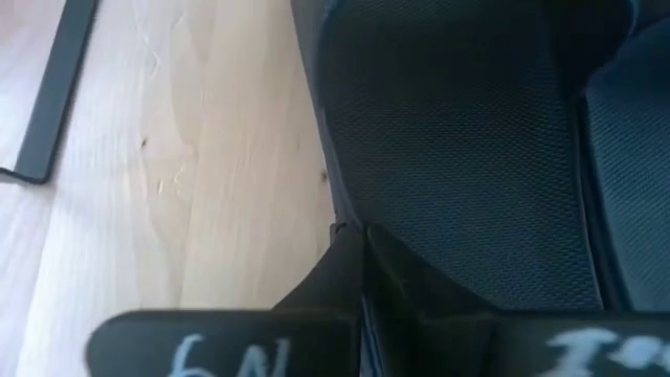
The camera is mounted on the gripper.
Please verify whether the lens is less than 30 cm from point (20, 205).
A) Yes B) No
A
depth from camera for point (43, 76)
A) 6.2 cm B) 4.3 cm C) 9.1 cm D) 13.3 cm
D
What is the distance between point (146, 244) and point (254, 73), measured point to point?
A) 7.8 cm B) 4.2 cm C) 14.5 cm
A
What distance is there between point (160, 110) and point (51, 342)?
A) 2.5 cm B) 4.7 cm C) 1.3 cm D) 8.7 cm
D
